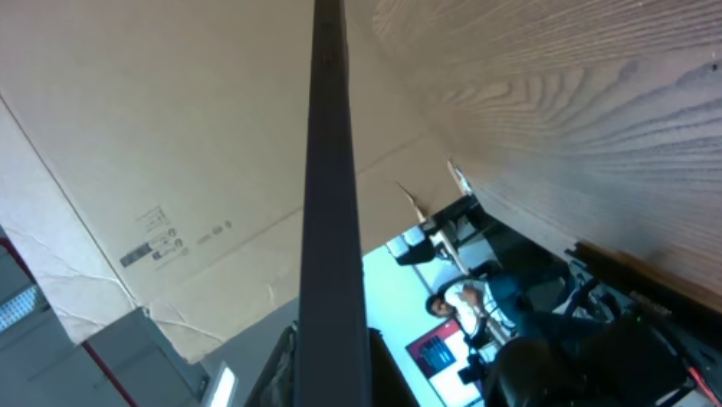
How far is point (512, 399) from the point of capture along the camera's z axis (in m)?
0.373

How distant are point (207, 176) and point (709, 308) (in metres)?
0.766

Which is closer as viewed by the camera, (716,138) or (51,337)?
(716,138)

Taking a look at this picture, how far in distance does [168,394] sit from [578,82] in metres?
3.036

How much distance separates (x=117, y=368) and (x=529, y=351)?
2907 mm

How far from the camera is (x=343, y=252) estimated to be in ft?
0.248

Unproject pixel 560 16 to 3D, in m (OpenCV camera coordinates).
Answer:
(0.118, -0.111, 0.274)

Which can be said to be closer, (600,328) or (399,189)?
(600,328)

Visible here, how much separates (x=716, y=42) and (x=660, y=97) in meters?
0.051

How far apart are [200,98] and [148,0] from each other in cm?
20.0

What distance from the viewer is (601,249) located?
422 millimetres

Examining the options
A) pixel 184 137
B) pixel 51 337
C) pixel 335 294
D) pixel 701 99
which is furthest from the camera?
pixel 51 337

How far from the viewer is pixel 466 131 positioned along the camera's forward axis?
1.921ft

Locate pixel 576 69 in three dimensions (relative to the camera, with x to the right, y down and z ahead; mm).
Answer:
(135, -84, 292)

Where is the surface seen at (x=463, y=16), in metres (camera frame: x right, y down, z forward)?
(0.087, -0.159, 0.390)

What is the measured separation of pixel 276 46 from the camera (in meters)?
0.856

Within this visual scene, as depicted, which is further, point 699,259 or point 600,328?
point 600,328

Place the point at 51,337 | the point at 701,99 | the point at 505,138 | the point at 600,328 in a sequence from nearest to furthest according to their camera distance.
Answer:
the point at 701,99 < the point at 600,328 < the point at 505,138 < the point at 51,337

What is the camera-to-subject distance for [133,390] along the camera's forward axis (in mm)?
2727

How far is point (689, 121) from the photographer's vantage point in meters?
0.233

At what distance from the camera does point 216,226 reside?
884mm

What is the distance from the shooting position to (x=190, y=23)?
0.832 meters

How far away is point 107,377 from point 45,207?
7.240ft
